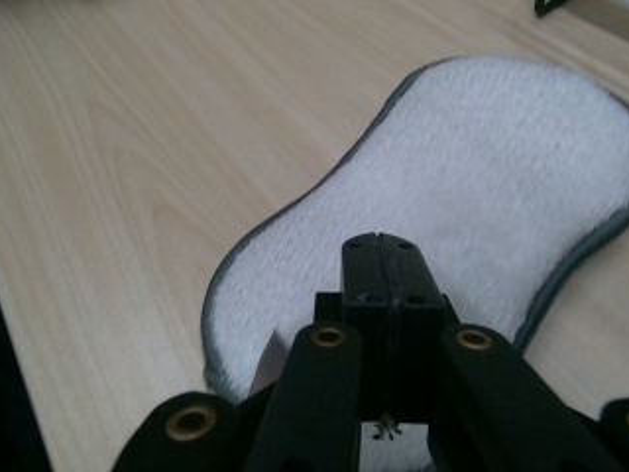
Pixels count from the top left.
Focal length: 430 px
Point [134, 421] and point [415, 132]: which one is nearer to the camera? point [134, 421]
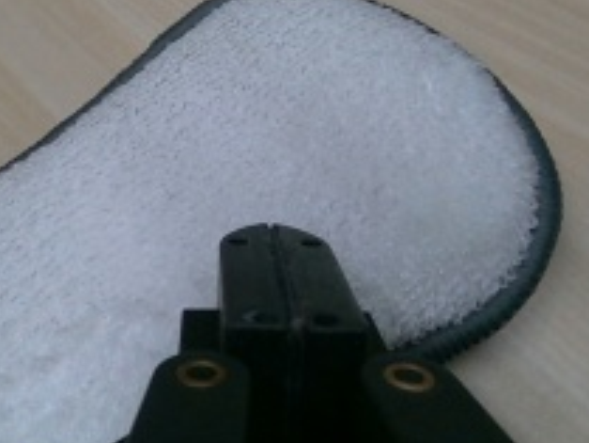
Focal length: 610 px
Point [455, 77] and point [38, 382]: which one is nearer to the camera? point [38, 382]
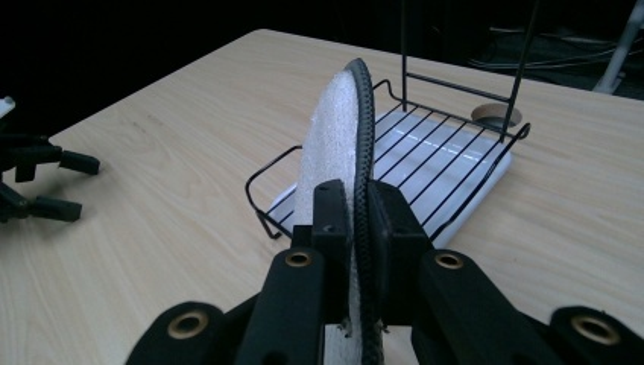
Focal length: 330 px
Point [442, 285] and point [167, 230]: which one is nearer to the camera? point [442, 285]
